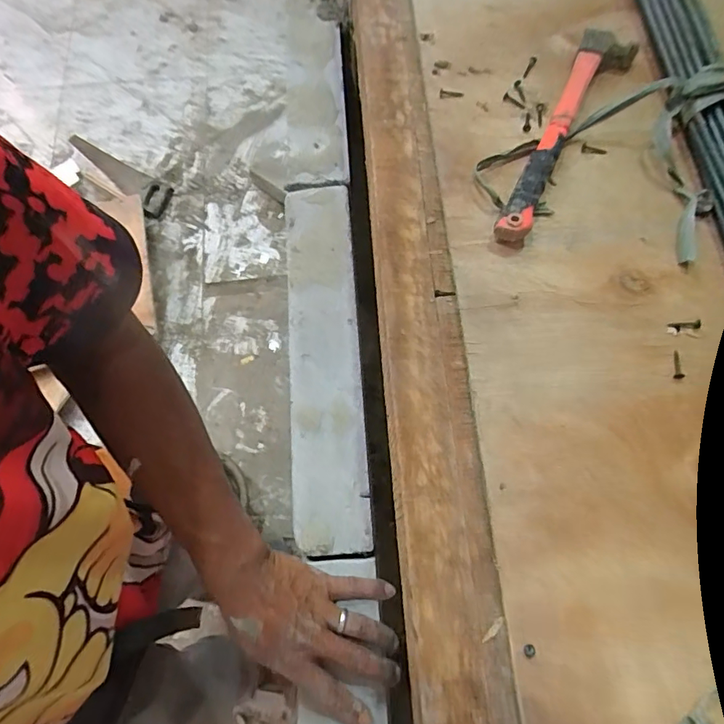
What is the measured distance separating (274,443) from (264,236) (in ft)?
2.01

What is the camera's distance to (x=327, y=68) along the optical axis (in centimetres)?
62.5

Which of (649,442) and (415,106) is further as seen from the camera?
(415,106)

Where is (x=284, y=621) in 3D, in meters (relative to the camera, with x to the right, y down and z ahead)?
(-0.063, 0.210, 0.392)

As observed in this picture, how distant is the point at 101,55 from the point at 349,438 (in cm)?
177.1

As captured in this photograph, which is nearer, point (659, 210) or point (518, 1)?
point (659, 210)

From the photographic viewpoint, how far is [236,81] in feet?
5.16

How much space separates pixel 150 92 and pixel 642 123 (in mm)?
1589

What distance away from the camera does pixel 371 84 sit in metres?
0.49

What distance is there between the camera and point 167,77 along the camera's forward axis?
1.61 meters

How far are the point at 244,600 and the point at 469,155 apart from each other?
0.43 m

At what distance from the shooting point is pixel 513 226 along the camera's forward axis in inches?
15.88

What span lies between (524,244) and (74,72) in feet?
5.83

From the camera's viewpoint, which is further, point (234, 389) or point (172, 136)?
point (172, 136)

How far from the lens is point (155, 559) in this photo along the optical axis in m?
0.51

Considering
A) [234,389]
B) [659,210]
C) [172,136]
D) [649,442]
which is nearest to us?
[649,442]

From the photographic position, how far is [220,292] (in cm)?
137.9

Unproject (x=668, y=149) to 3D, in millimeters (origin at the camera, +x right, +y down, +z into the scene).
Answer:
(282, -196, 447)

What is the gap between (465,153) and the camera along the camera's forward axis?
0.44 m

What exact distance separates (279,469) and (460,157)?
0.96 metres

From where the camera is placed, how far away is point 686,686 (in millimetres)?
312

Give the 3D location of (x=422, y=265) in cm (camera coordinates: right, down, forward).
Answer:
(5.3, -8.4, 42.0)

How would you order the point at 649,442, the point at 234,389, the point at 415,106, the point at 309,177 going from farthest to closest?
1. the point at 234,389
2. the point at 309,177
3. the point at 415,106
4. the point at 649,442
